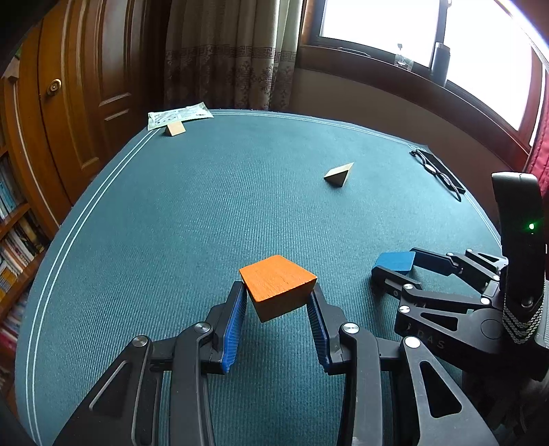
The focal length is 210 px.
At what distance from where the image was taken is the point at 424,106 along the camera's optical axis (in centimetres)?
50.6

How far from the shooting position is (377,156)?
0.36 meters

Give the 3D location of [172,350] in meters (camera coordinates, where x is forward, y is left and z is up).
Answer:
(0.067, 0.041, -0.047)

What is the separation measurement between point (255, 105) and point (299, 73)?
23.5 cm

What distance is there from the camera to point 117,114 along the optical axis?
26.89 inches

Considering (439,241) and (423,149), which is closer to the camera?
(439,241)

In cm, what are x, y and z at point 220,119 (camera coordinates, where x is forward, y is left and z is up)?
(38.7, 11.5, 23.6)

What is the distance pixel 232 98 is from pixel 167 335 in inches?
36.29

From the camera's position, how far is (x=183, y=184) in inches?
9.17

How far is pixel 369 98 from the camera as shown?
24.20 inches

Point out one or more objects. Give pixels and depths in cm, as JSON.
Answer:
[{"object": "orange block", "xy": [277, 280], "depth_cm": 10.7}]

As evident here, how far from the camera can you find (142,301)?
0.14 meters

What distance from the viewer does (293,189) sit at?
24.7 cm

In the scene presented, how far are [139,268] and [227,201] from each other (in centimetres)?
11.4

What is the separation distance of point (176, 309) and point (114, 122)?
3.509ft

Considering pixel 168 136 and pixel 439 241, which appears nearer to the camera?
pixel 439 241

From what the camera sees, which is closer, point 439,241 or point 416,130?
point 439,241

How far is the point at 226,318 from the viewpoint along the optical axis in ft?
0.28
